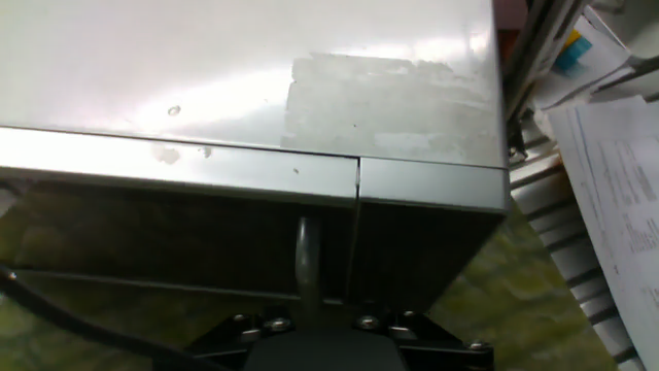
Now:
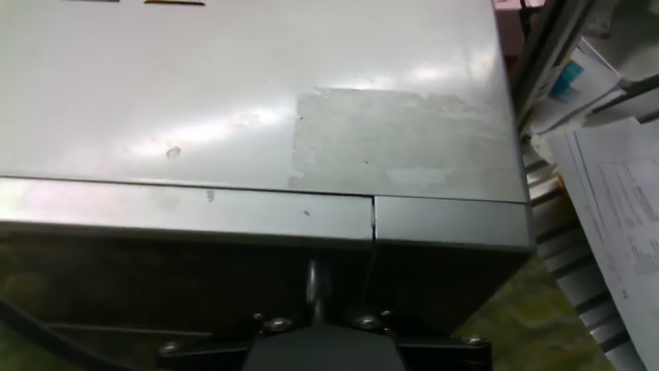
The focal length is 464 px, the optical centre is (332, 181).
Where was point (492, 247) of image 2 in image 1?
[469, 208]
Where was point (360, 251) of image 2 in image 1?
[346, 209]
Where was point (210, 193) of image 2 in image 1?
[207, 149]
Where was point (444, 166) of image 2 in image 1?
[429, 131]
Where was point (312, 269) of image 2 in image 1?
[302, 226]
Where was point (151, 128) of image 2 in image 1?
[154, 87]
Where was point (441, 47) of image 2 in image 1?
[435, 17]
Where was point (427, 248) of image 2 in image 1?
[408, 208]
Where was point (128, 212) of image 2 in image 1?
[130, 164]
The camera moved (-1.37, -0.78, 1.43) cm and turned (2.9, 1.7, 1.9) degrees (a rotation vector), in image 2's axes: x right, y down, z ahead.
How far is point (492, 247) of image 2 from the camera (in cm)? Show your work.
Same point in image 1: (469, 208)
Lens distortion: small
Without the rotation = (469, 208) rotated by (-2.9, -1.7, -1.9) degrees = (456, 227)
Shift in x = 456 - 492 = -36 px
Pixels from centre = 456 - 332 = 124 px
Depth = (focal length * move right - pixels from centre * move ahead) / shift = (464 * (-1.37) - 124 * 1.43) / (-36) = (-635.68 - 177.32) / (-36) = -813 / (-36) = 22.6 cm
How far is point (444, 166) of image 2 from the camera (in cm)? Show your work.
Same point in image 1: (429, 131)
Lens distortion: small
Without the rotation = (429, 131) rotated by (-2.9, -1.7, -1.9) degrees = (413, 152)
Shift in x = 413 - 444 = -31 px
Pixels from centre = 413 - 332 = 81 px
Depth = (focal length * move right - pixels from centre * move ahead) / shift = (464 * (-1.37) - 81 * 1.43) / (-31) = (-635.68 - 115.83) / (-31) = -751.51 / (-31) = 24.2 cm
